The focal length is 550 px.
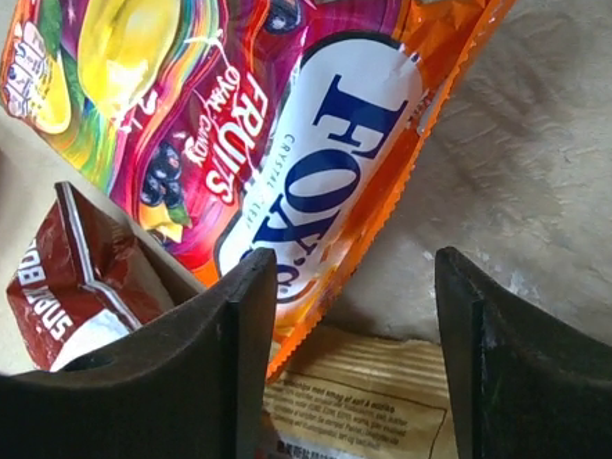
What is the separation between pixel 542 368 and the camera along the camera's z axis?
66mm

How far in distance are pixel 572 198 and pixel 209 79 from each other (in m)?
0.103

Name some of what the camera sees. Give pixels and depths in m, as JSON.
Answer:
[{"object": "fruit candy packet", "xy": [184, 96], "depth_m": 0.151}]

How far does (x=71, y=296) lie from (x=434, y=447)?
134 mm

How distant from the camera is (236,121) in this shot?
5.71 inches

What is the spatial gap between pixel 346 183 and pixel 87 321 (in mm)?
106

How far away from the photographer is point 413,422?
15.4 cm

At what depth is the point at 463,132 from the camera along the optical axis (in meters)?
0.152

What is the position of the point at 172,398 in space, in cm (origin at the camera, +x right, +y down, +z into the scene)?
(-1.6, 2.1, 7.0)

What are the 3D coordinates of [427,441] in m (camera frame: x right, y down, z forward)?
(0.033, 0.057, 0.148)

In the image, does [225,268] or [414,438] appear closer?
[414,438]

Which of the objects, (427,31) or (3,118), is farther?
(3,118)

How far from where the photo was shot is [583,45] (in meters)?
0.130

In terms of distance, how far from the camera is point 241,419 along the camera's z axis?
10.6 cm

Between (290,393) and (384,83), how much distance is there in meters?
0.108

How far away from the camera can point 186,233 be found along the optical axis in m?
0.178

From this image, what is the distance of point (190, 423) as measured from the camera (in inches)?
3.01

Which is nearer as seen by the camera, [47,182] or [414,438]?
[414,438]
